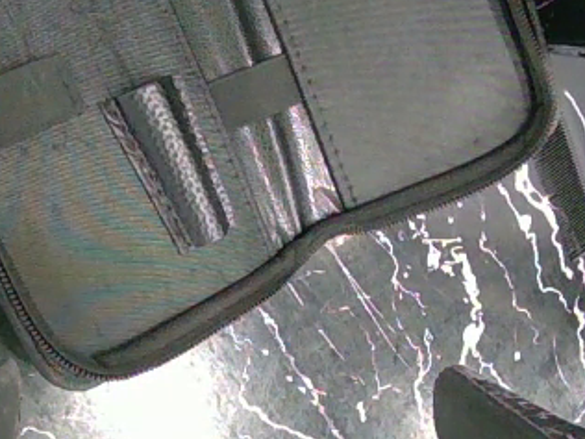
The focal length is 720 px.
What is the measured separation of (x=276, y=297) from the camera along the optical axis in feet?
0.876

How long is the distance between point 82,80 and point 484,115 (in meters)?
0.141

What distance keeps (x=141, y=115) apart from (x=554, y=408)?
24.0cm

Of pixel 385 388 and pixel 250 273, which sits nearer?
pixel 250 273

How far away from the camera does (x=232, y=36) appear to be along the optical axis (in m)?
0.247

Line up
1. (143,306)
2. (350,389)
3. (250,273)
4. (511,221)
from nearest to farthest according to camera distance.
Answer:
(143,306), (250,273), (350,389), (511,221)

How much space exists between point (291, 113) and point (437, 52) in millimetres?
56

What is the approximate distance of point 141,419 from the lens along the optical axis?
24.0 centimetres

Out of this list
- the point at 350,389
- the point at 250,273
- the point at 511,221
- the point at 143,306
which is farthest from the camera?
the point at 511,221

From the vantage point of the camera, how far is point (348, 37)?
10.12 inches

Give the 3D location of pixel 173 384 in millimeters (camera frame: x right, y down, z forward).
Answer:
(-42, 58, 246)

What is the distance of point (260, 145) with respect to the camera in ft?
0.827

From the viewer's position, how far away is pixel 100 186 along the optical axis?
0.223 meters

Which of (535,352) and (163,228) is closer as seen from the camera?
(163,228)

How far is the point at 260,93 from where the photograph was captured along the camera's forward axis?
0.823 ft

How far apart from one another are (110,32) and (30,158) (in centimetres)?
4.7

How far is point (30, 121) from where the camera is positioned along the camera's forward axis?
0.211 m

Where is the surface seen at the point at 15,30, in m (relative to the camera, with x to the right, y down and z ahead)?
(-0.081, -0.055, 0.210)

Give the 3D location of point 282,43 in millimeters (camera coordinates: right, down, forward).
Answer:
(-4, -59, 253)

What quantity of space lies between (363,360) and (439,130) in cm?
9.3

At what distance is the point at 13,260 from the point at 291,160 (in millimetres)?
102

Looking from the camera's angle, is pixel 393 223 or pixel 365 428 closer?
pixel 393 223

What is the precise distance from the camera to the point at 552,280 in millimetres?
340
